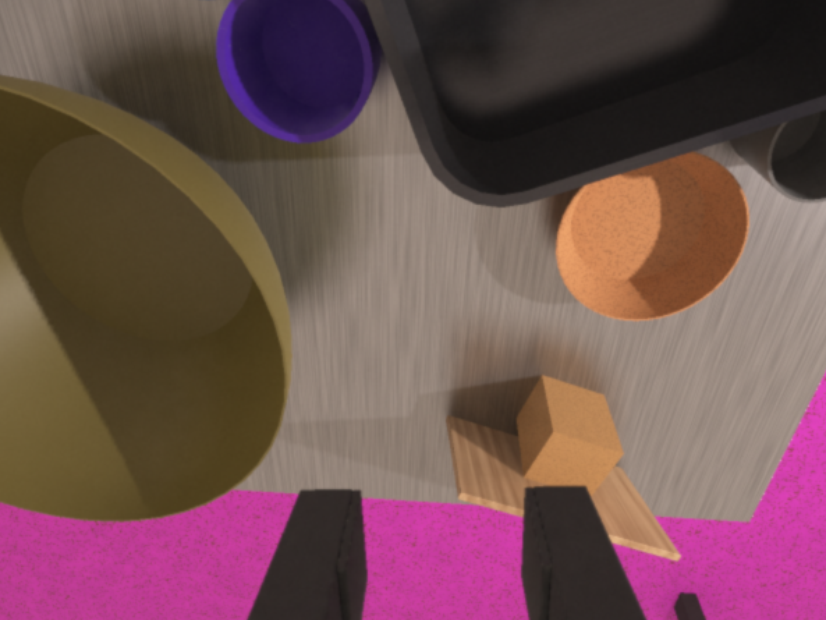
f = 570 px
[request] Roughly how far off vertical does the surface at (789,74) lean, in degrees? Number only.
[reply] 0
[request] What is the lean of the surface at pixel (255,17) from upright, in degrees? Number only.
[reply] 3
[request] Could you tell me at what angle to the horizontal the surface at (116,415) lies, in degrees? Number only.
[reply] 62
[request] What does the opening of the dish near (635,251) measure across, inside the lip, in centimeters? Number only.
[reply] 10.1
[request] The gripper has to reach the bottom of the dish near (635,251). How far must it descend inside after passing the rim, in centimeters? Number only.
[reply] 2.8
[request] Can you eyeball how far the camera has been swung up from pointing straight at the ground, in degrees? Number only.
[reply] 32
